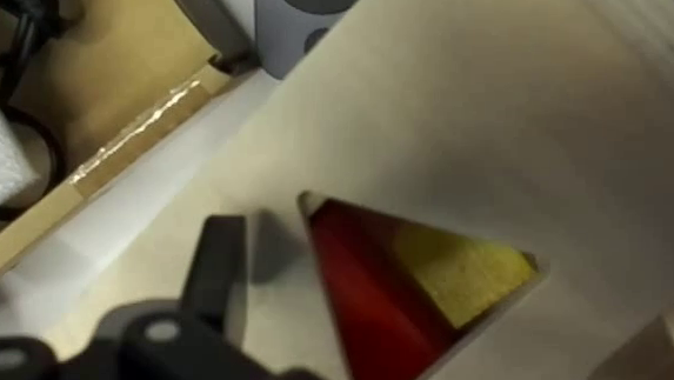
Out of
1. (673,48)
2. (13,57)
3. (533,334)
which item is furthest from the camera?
(13,57)

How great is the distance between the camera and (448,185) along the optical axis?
0.505 feet

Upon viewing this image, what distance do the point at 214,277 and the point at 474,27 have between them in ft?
0.20

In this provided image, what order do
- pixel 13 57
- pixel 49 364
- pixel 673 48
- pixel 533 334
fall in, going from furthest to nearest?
pixel 13 57 → pixel 533 334 → pixel 673 48 → pixel 49 364

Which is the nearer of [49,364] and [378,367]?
[49,364]

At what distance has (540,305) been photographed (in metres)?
0.16

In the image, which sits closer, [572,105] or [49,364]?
[49,364]

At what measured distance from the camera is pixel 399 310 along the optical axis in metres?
0.17

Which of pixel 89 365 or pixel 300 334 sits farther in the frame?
pixel 300 334

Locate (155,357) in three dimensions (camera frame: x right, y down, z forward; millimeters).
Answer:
(-23, 21, 109)

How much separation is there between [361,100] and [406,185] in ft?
0.06

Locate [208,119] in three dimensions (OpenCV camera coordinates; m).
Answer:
(-0.045, -0.025, 0.300)

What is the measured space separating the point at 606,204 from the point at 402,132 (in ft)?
0.12

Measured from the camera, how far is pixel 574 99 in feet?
0.48

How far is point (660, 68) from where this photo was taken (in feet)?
0.46

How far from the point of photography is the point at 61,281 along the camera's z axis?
1.058 feet

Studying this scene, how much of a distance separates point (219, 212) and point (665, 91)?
0.269 feet

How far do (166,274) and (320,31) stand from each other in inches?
5.31

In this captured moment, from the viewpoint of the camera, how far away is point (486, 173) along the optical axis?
0.499 ft

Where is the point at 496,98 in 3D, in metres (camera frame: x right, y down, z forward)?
(0.027, -0.016, 0.148)

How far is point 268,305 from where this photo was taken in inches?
6.59

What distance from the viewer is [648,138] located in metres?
0.14

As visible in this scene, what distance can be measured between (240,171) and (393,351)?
47 millimetres
